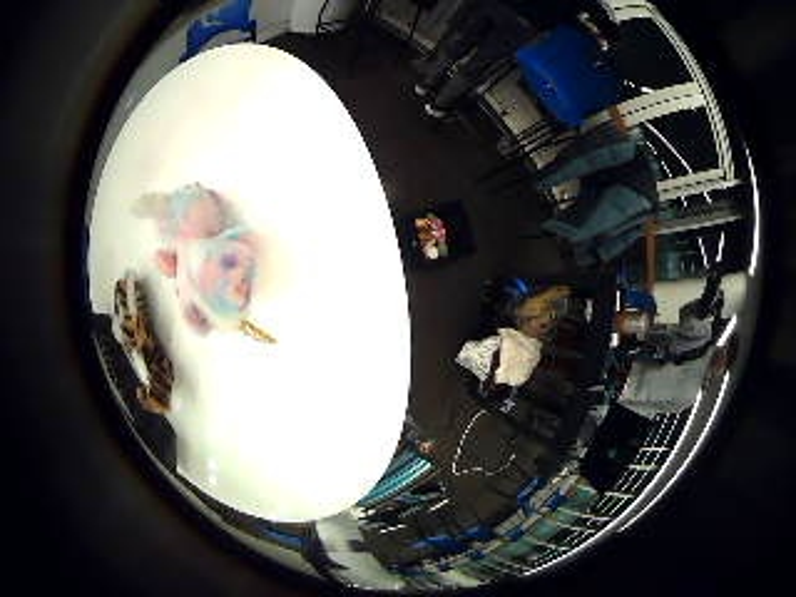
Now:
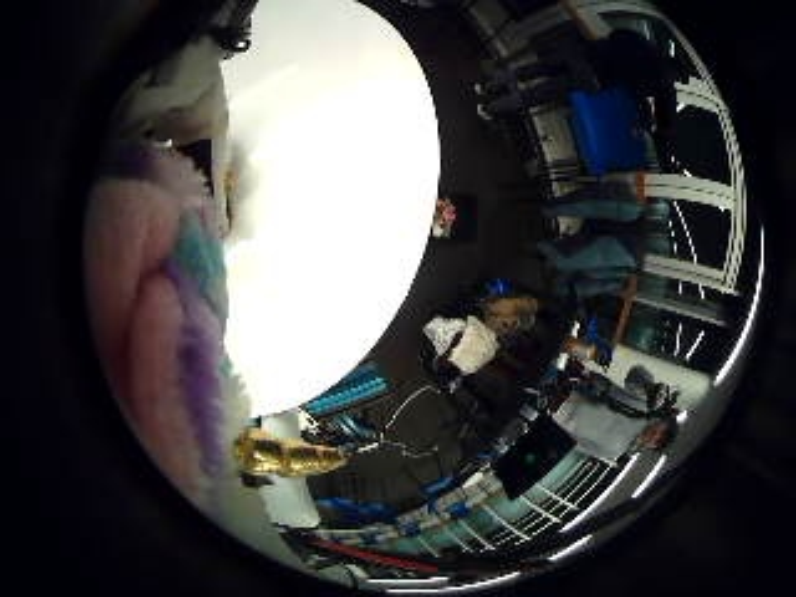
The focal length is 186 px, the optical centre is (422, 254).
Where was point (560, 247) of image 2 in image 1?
[571, 220]
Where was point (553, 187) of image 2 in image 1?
[533, 159]
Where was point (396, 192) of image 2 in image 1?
[330, 267]
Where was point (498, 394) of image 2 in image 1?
[557, 389]
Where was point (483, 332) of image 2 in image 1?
[521, 338]
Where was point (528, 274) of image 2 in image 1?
[542, 256]
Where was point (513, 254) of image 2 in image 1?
[520, 243]
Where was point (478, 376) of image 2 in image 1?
[531, 382]
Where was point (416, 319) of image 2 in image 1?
[445, 357]
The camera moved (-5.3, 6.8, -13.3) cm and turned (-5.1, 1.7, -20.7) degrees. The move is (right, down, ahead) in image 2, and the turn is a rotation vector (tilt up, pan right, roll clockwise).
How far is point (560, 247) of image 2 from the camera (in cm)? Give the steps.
Match in image 1: (571, 220)
Lens distortion: too large to triangulate
Depth ~ 97.5 cm
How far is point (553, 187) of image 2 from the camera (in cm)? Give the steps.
Match in image 1: (533, 159)
Lens distortion: too large to triangulate
Depth ~ 170.9 cm
